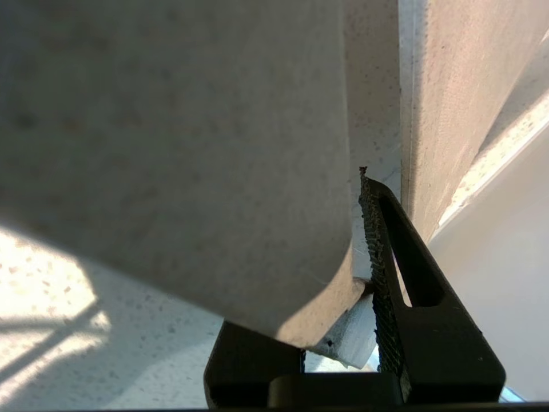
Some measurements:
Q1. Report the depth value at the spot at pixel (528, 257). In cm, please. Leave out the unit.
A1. 16.5

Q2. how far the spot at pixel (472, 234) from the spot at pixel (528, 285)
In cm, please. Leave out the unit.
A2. 3.8

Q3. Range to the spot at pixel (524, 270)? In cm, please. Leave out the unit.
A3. 16.2

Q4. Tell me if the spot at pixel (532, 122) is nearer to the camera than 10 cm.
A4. No.

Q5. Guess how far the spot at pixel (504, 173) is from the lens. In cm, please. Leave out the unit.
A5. 20.5

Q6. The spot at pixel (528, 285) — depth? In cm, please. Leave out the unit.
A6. 15.7

